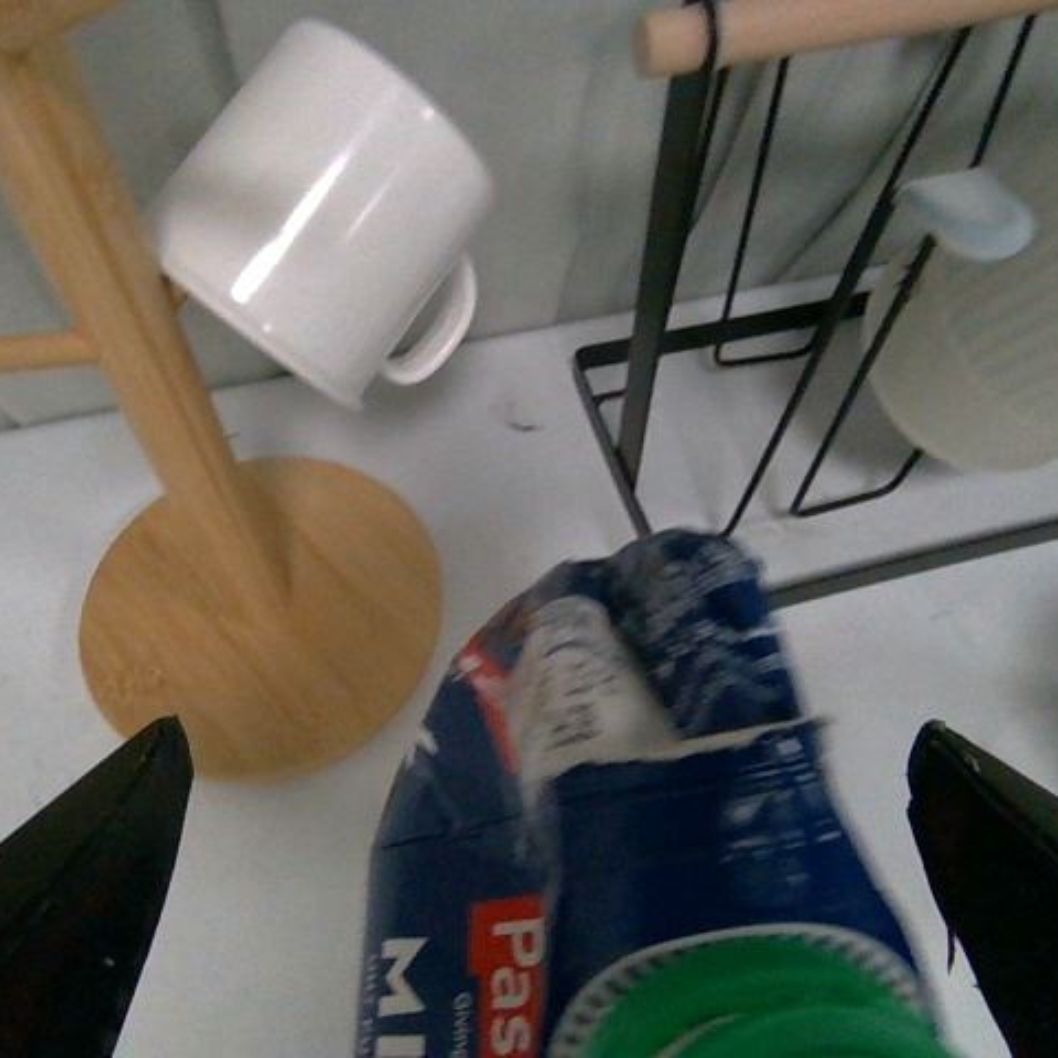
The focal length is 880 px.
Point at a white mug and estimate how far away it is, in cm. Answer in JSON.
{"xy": [331, 197], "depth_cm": 19.6}
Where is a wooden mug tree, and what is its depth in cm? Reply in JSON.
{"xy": [263, 607], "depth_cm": 29.3}
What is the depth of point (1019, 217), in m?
0.177
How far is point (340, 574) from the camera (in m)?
0.312
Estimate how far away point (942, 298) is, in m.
0.227
